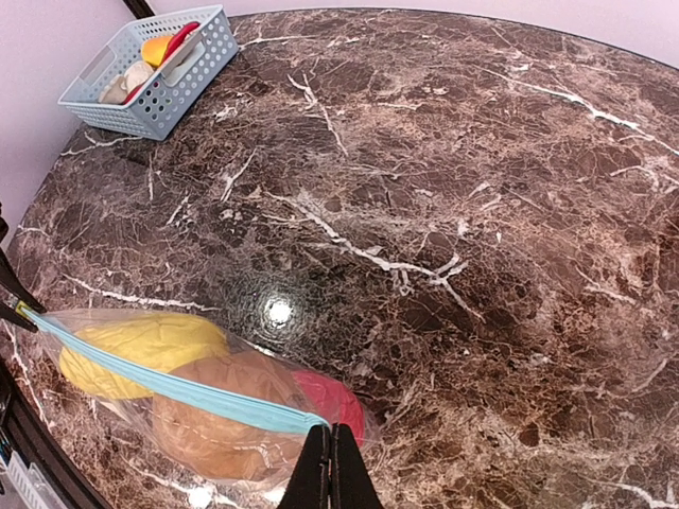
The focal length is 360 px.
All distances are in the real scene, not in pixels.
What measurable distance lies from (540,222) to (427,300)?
0.384ft

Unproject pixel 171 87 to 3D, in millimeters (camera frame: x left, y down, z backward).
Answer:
(206, -218, -408)

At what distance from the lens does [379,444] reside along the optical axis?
0.765ft

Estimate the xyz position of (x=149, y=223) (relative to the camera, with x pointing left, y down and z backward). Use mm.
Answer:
(209, -37, -385)

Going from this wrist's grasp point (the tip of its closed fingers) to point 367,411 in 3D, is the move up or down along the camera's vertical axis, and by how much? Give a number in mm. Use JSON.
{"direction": "down", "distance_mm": 61}

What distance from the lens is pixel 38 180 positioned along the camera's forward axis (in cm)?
55.9

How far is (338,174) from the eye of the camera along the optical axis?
1.100 ft

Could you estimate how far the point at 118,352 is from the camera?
0.547 ft

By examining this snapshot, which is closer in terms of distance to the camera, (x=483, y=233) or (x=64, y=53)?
(x=483, y=233)

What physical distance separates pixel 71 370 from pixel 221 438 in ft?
0.400

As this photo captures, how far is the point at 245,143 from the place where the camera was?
1.275 ft

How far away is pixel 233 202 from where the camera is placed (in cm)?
35.8

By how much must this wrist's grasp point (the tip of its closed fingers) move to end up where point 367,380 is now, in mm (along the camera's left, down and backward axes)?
(-28, 39, -161)

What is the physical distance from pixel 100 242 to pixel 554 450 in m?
0.518

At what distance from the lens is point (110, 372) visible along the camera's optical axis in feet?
0.509

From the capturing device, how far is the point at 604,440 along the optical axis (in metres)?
0.184

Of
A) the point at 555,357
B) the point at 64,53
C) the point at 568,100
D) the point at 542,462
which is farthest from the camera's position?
the point at 64,53

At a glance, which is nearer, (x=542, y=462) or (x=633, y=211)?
(x=542, y=462)

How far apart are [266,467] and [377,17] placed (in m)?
0.526

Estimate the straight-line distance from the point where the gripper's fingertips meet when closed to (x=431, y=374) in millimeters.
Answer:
170

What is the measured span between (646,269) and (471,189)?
6.73 inches

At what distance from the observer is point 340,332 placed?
275 millimetres

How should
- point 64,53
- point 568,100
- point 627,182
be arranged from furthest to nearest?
1. point 64,53
2. point 568,100
3. point 627,182

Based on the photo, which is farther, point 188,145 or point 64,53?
point 64,53

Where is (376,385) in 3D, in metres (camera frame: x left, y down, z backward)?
(-0.034, 0.094, -0.251)

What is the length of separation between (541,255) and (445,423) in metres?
0.148

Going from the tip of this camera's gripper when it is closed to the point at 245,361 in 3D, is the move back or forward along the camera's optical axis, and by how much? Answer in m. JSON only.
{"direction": "forward", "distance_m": 0.070}
